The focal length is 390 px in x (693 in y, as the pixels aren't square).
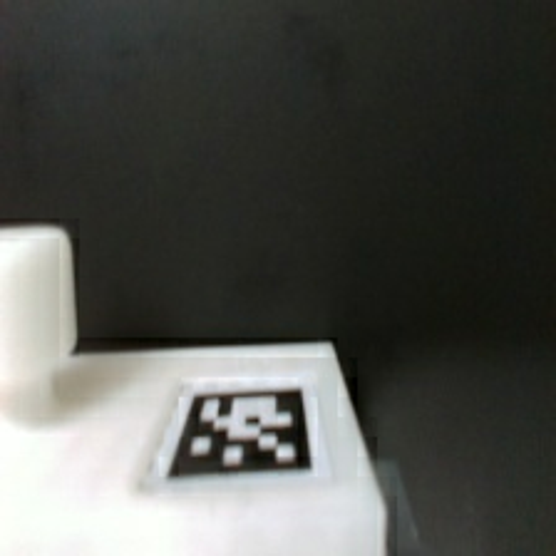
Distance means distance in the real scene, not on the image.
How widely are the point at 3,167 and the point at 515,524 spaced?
13.3 cm

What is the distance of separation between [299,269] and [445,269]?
0.113 feet

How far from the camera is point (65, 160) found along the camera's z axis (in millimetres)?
90

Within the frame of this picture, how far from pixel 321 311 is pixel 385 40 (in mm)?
37

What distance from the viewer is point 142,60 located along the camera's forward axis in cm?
8.8

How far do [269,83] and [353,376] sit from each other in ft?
0.143

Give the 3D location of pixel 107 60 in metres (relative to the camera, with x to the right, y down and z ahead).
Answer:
(-0.039, -0.027, 0.088)

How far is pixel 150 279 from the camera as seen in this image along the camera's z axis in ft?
0.305

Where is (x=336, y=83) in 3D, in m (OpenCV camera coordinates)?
(0.012, -0.024, 0.088)

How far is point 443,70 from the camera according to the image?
0.088 metres

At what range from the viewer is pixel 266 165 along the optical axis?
0.295ft

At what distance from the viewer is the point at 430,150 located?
8.9cm

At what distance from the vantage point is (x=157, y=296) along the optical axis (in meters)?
0.093

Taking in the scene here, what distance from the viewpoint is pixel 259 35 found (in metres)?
0.087

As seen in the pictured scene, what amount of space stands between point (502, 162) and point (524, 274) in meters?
0.016

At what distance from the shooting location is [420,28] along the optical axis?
87 mm

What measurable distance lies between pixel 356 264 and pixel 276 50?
0.033m

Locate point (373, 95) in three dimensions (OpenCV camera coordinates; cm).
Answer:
(2.1, -2.3, 8.8)
